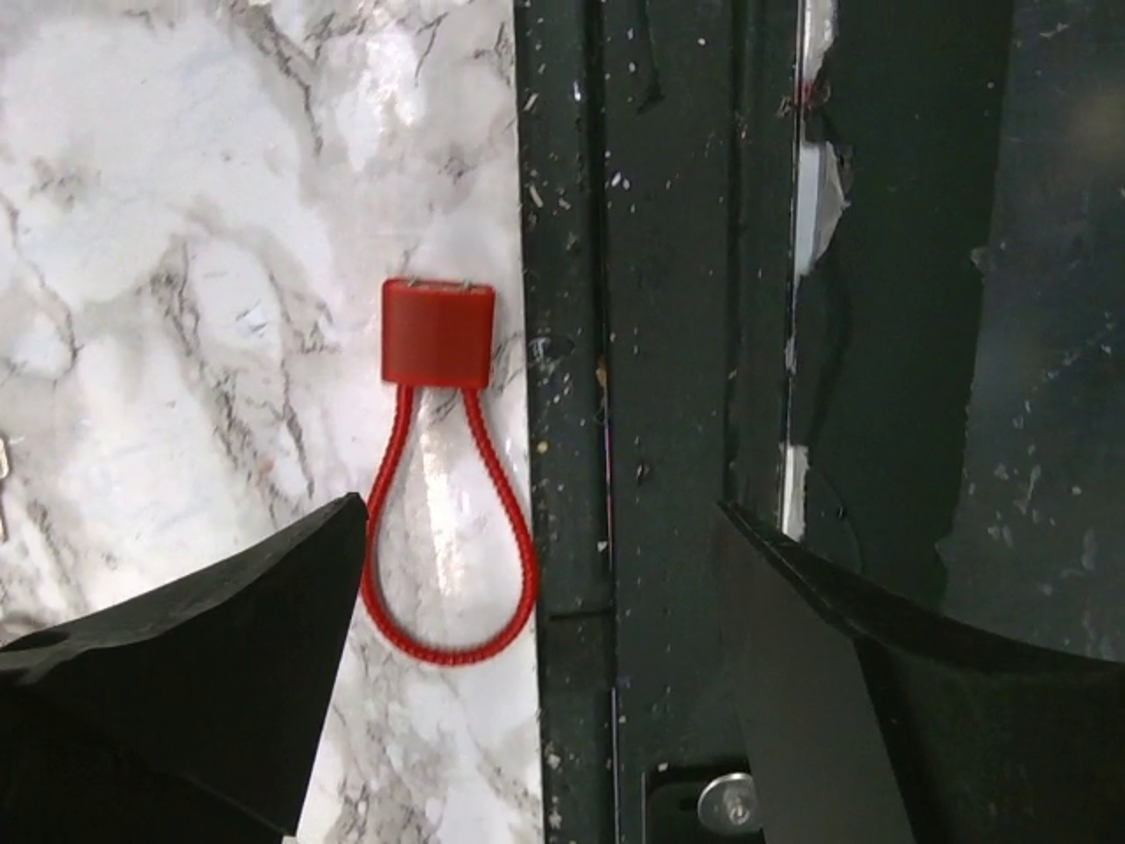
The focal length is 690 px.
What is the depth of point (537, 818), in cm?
27.9
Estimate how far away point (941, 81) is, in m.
0.205
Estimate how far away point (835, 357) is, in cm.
22.8
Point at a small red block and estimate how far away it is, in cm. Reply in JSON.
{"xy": [435, 320], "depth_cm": 20.4}
